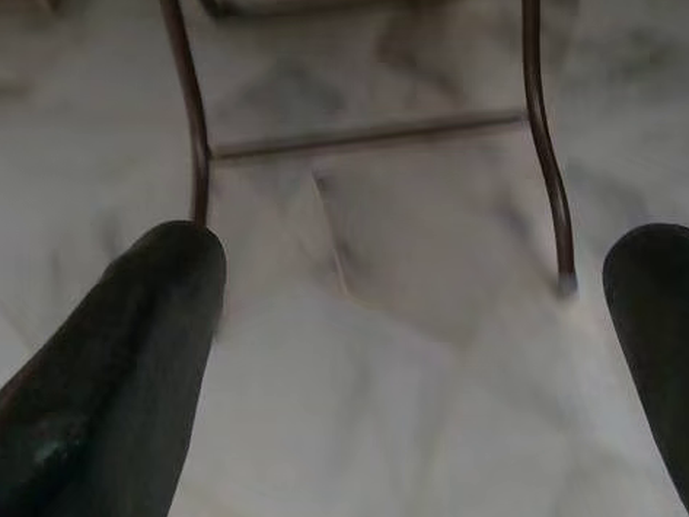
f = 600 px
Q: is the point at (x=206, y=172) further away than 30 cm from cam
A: Yes.
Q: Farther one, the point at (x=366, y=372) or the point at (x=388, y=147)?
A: I'd go with the point at (x=388, y=147).
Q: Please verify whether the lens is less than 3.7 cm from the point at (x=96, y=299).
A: No.
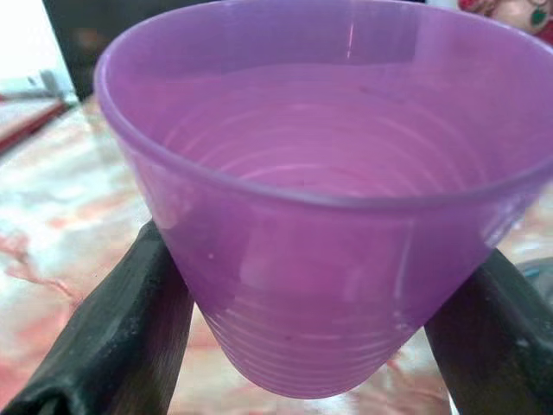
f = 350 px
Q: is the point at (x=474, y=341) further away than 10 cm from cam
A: No.
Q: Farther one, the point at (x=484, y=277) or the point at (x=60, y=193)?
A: I'd go with the point at (x=60, y=193).
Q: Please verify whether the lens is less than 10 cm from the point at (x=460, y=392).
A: Yes.
